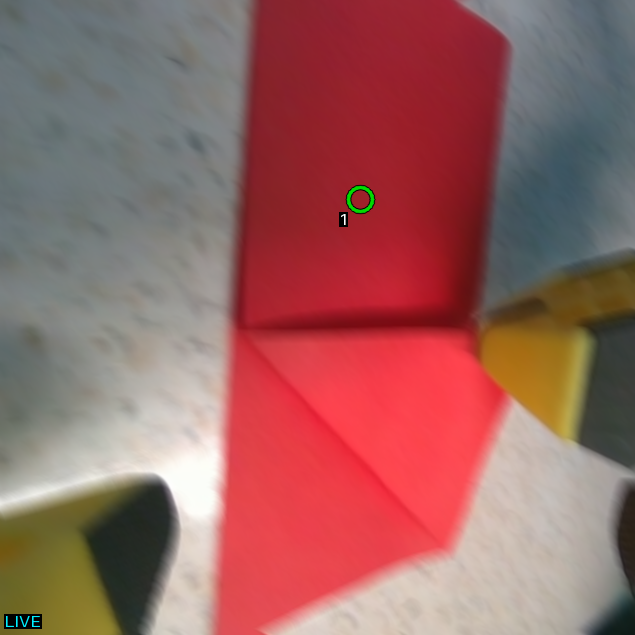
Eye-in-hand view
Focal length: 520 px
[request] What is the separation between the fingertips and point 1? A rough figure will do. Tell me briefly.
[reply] 9cm, roughly.
